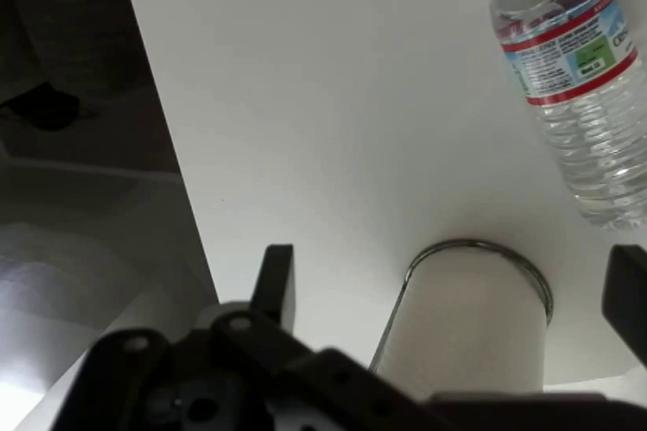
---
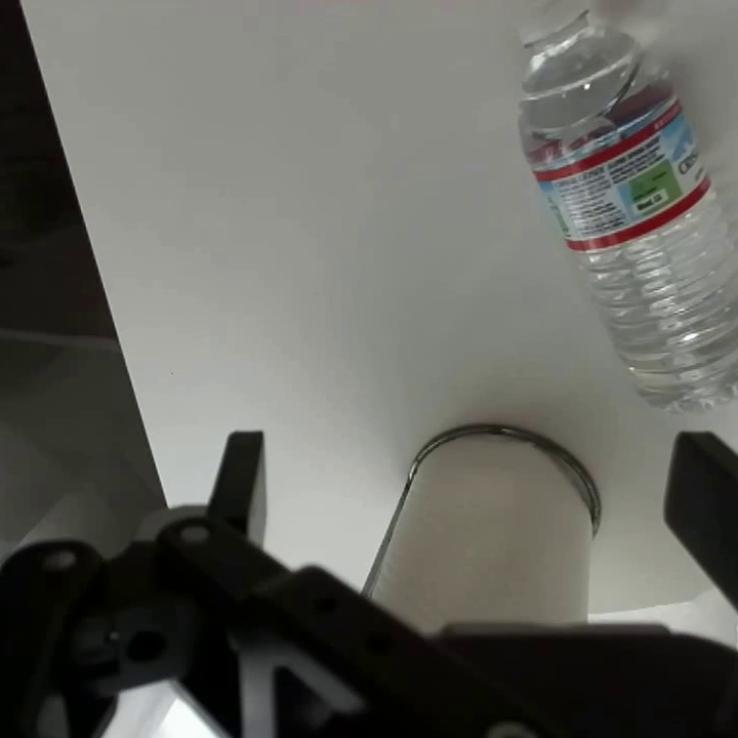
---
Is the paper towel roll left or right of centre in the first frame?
Right.
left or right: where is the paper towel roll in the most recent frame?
Right.
